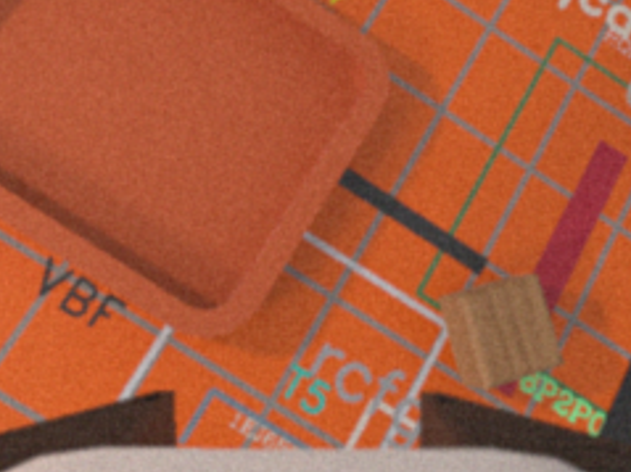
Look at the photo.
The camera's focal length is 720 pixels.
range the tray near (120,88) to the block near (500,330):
13.0 centimetres
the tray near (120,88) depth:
21.0 centimetres
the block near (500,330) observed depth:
20.9 centimetres
